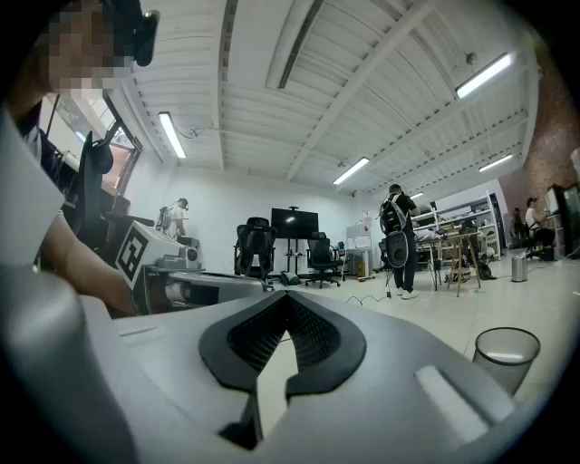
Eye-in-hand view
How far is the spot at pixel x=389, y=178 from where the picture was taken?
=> ~3728 mm
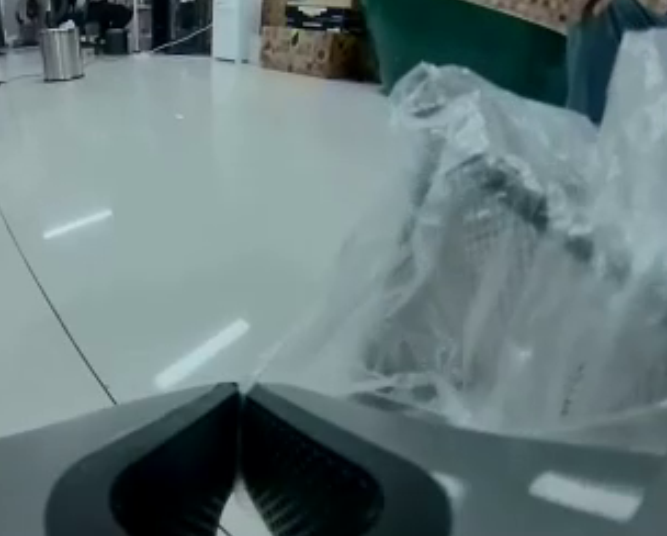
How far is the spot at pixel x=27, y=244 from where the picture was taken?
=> ~354 mm
